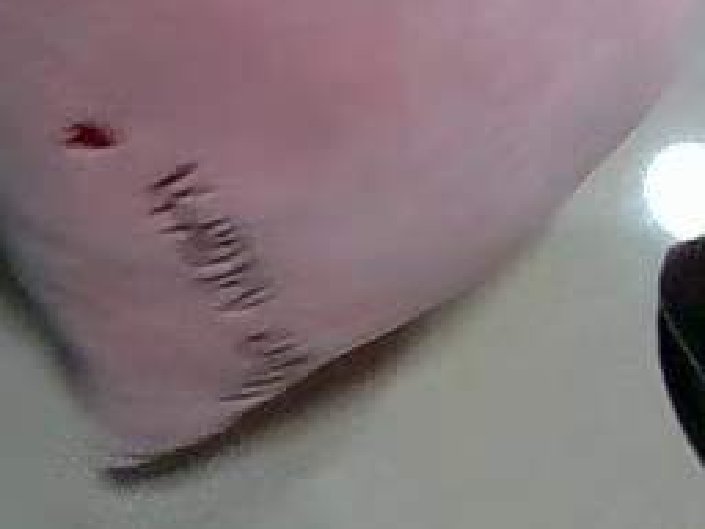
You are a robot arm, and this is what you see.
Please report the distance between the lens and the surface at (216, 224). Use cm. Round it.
roughly 28 cm
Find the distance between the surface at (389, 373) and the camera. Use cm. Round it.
roughly 47 cm
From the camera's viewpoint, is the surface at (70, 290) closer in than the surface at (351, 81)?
no
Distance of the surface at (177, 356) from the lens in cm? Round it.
roughly 34 cm
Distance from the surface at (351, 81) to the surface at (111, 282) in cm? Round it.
roughly 9 cm
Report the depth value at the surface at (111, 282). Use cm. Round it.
roughly 30 cm
